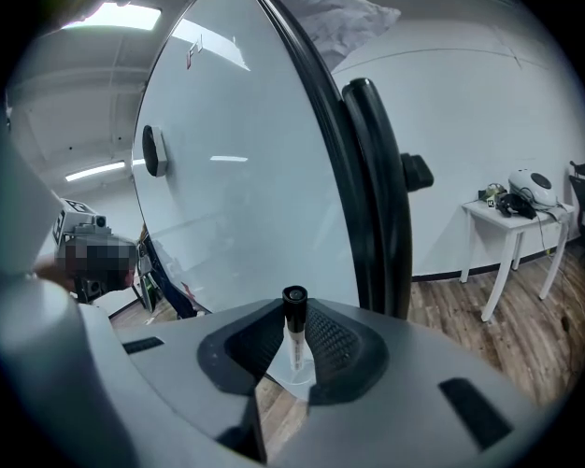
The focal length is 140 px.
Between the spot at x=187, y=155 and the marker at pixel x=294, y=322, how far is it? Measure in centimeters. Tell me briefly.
That's roughly 26.2 cm.
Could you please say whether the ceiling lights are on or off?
The ceiling lights are on.
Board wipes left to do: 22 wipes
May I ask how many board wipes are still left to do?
22 wipes
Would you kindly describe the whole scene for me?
This is a fisheye view of a bright room with white walls and a wood-look floor. A large, glossy white board with a dark edge takes up much of the middle, and some furniture with various items on it stands off to the right. In the foreground, a gripper is holding a slim object.
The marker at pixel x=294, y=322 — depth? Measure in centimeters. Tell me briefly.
About 10.2 cm.
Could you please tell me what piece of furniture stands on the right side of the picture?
It is a small white table.
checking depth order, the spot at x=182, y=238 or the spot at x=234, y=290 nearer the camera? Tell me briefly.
Closer: the spot at x=234, y=290
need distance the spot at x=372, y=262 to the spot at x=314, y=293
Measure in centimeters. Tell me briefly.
Roughly 7.2 cm in a straight line.
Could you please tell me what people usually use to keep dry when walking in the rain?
An umbrella or raincoat
